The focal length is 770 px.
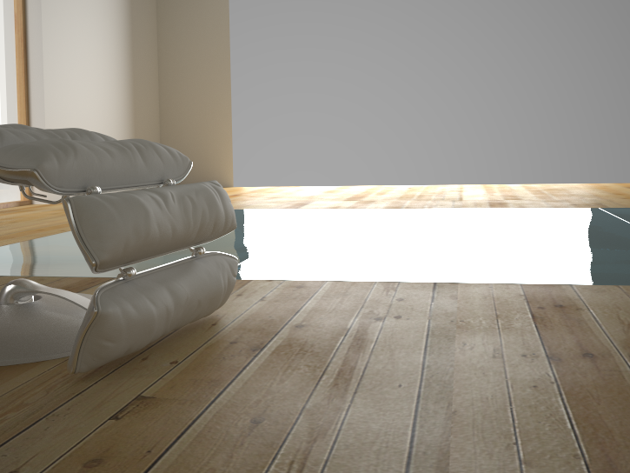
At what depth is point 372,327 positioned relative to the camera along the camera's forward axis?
1.60 metres

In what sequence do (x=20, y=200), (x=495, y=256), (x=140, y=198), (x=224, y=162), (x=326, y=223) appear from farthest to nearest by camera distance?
(x=224, y=162) → (x=20, y=200) → (x=326, y=223) → (x=495, y=256) → (x=140, y=198)

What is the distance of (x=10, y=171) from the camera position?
1249 millimetres

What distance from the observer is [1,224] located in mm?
4006

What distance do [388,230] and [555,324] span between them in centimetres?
179

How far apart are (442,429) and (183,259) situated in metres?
0.74

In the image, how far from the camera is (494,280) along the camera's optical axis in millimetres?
2109

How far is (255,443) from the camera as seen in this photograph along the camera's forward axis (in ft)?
3.26

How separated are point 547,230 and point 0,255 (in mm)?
2169

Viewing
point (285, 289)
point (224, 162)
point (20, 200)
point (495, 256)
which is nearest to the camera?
point (285, 289)

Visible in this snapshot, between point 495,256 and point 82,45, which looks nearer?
point 495,256

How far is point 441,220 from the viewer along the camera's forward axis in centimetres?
377

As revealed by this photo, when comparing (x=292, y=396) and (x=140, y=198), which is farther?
(x=140, y=198)

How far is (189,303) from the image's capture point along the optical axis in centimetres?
150

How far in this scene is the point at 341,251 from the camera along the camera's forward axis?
273cm

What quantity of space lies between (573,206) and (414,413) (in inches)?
143

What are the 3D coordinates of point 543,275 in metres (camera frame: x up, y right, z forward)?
(-0.11, 0.64, 2.18)

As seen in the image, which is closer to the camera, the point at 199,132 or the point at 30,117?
the point at 30,117

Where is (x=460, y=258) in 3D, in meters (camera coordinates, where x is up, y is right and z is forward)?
(-0.07, 0.47, 2.51)

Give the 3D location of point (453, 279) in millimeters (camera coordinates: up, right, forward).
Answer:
(-117, 379, 2134)

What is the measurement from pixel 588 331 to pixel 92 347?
0.94m

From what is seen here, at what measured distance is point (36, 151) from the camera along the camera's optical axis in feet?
4.17

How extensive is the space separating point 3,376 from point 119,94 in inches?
221
